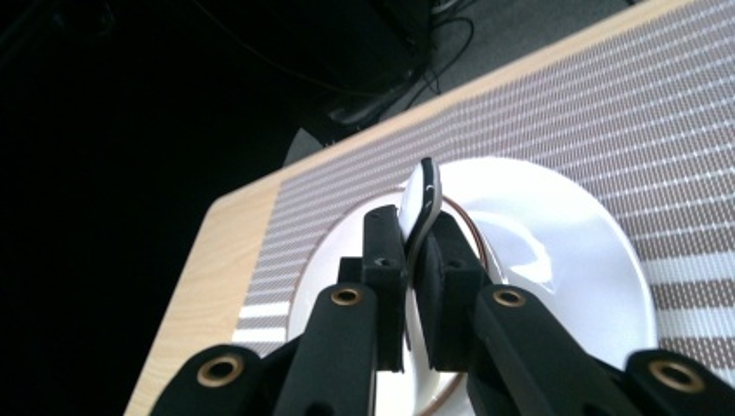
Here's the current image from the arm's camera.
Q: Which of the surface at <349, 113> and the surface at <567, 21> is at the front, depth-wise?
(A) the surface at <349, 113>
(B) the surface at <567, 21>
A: B
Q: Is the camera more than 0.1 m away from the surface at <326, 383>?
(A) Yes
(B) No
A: B
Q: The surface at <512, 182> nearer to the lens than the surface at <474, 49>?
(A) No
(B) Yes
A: B
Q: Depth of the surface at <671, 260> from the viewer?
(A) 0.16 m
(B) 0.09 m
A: A
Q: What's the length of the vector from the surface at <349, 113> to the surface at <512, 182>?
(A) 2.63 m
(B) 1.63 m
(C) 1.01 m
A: B
